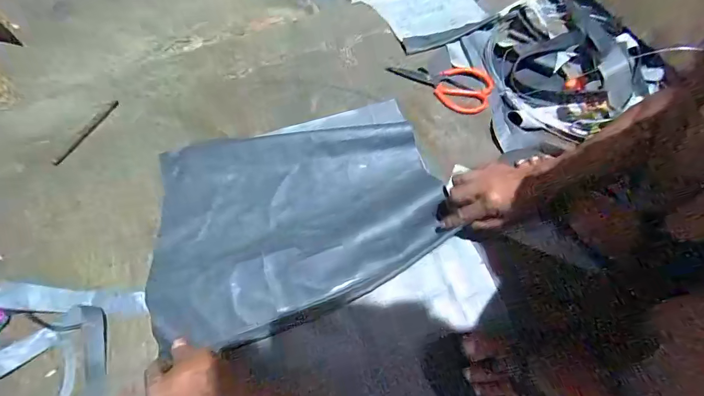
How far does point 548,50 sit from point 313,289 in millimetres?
620

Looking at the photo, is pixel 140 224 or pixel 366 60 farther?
pixel 366 60

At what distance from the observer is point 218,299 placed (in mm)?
513

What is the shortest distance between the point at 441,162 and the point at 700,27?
487 millimetres

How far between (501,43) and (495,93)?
150 mm

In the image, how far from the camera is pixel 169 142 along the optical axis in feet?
2.15

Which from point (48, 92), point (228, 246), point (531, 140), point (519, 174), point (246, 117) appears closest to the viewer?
point (519, 174)

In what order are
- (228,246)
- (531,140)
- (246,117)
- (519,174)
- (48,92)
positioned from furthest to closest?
(48,92) → (246,117) → (531,140) → (228,246) → (519,174)

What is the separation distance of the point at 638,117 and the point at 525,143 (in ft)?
0.68

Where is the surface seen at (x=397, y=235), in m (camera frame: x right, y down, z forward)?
(0.069, 0.057, 0.541)

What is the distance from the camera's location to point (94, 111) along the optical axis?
657mm

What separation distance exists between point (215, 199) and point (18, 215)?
0.30 metres

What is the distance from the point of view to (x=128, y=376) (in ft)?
1.53

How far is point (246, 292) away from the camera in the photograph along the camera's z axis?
509mm

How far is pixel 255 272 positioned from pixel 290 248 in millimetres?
60

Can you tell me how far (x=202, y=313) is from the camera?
1.666 feet

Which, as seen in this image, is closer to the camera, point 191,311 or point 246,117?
point 191,311

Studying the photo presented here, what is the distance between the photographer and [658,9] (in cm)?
65.0

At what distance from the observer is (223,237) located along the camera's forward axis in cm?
55.7

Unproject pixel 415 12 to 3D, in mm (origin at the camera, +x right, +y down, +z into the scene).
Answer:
(136, -398, 768)

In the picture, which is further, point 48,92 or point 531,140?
point 48,92

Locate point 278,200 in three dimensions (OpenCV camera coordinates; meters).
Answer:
(-0.120, 0.004, 0.583)

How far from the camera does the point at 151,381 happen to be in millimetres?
412
